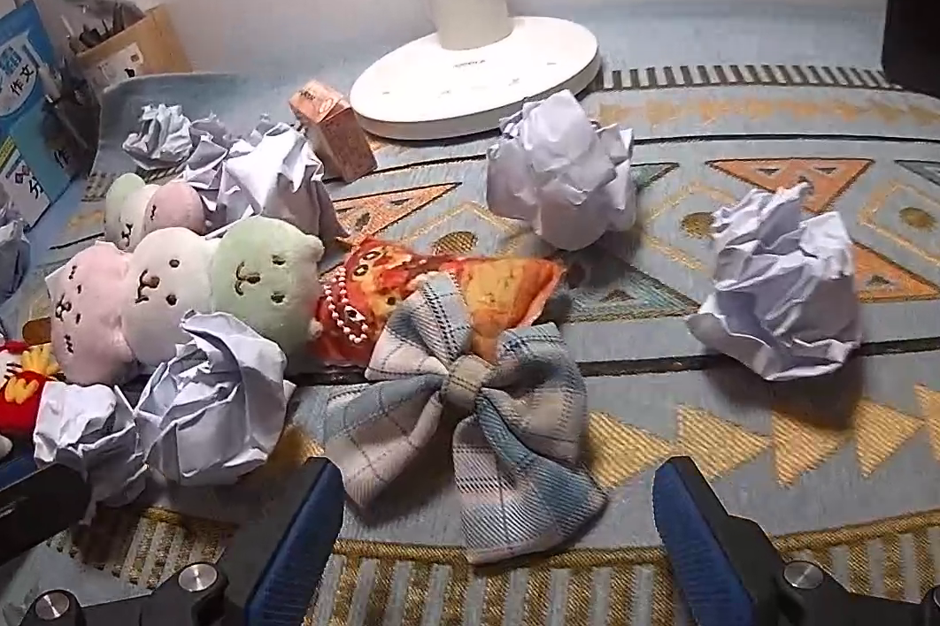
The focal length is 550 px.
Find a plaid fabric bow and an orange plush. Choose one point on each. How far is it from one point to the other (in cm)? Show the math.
Plaid fabric bow: at (525, 498), depth ≈ 13.0 cm
Orange plush: at (505, 290), depth ≈ 16.2 cm
Gap across the image ≈ 5.3 cm
Depth gap = 16.2 - 13.0 = 3.2 cm
Total distance = sqrt(gap across the image^2 + depth gap^2) = sqrt(5.3^2 + 3.2^2) = 6.2 cm
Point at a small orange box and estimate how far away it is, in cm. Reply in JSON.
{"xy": [334, 130], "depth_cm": 24.4}
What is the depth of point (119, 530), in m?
0.15
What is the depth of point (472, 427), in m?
0.14
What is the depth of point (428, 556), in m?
0.13
